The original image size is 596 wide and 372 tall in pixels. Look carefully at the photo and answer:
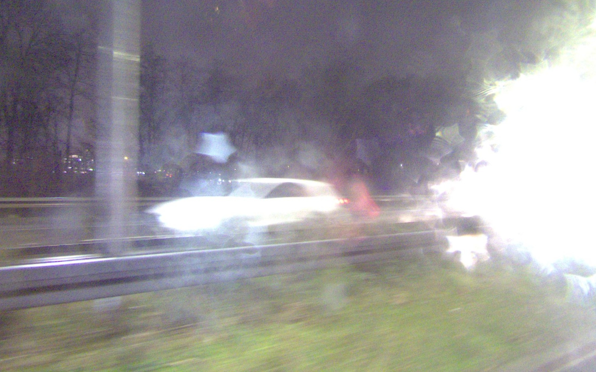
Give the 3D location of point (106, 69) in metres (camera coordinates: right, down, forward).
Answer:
(-1.52, -0.89, 2.83)

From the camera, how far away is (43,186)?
558 inches

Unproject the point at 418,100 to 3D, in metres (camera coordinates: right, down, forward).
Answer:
(11.66, -7.97, 36.20)

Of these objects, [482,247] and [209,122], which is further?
[209,122]

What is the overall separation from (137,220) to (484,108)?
109ft

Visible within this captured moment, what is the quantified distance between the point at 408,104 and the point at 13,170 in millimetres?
31469

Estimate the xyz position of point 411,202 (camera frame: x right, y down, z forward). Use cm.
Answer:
(786, 110, 2605)

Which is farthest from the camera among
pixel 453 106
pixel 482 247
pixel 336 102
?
pixel 453 106

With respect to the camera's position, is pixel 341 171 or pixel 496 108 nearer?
pixel 341 171

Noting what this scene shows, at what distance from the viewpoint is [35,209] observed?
13749 mm

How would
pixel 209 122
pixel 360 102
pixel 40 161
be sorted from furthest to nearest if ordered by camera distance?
pixel 209 122 → pixel 360 102 → pixel 40 161

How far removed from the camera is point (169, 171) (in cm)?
1708

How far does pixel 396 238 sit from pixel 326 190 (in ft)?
15.0

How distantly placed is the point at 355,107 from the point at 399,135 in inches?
576

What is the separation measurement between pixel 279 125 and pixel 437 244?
18.3m

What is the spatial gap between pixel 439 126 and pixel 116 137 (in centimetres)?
3199

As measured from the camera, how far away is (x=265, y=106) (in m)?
46.7

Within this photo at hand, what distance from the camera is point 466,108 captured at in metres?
33.4

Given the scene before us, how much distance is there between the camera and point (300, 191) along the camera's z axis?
29.6 feet

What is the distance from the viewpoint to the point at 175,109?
125 ft

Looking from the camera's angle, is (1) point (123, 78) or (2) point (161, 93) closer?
(1) point (123, 78)

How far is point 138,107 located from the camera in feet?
119

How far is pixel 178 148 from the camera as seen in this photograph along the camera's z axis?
19571 millimetres
